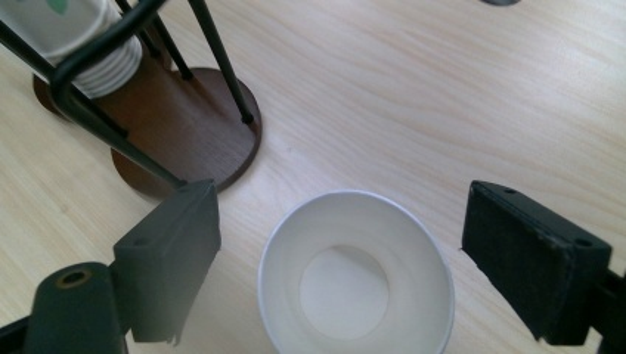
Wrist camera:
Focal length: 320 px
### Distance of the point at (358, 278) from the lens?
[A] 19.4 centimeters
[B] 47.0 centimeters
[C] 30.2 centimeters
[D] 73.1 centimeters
A

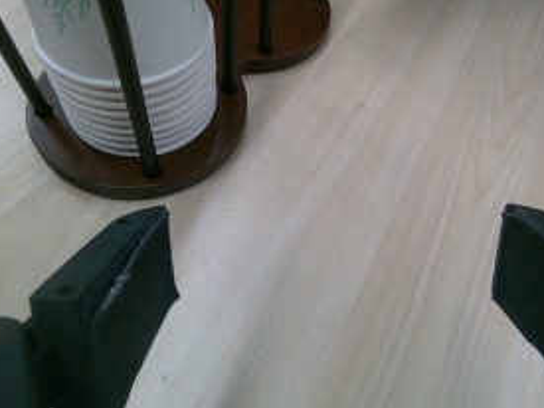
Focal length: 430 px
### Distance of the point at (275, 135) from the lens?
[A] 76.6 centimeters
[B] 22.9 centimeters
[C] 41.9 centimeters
B

